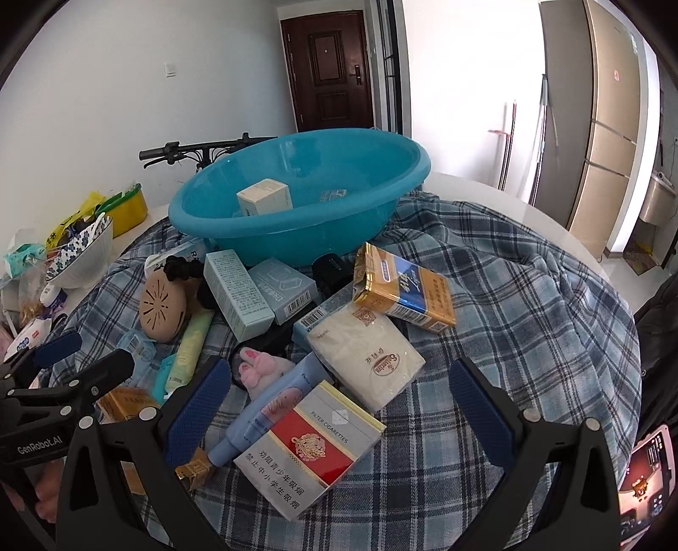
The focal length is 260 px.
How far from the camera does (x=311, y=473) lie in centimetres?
12.4

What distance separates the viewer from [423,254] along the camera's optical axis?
0.850ft

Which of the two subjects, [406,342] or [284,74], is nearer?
[406,342]

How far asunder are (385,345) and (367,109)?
424.0cm

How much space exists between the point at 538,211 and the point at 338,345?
0.452 metres

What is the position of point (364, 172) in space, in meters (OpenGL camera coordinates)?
(0.044, 0.180, -0.395)

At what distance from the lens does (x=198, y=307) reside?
245 mm

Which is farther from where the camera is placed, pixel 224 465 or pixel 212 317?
pixel 212 317

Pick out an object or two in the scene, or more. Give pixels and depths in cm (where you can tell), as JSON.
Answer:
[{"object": "fridge", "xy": [610, 126]}, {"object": "blue basin", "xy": [203, 221], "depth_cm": 21.1}]

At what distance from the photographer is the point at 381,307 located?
0.185 meters

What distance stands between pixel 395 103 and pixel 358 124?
69.10 inches

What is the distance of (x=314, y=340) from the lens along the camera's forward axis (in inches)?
6.89

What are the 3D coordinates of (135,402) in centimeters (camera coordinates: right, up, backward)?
(-15.1, -8.9, -13.6)

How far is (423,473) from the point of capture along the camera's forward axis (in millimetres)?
133

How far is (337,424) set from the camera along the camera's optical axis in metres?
0.147

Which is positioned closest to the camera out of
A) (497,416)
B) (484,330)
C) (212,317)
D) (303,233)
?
(497,416)

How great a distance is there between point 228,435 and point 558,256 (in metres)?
0.405

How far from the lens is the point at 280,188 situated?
0.330 metres
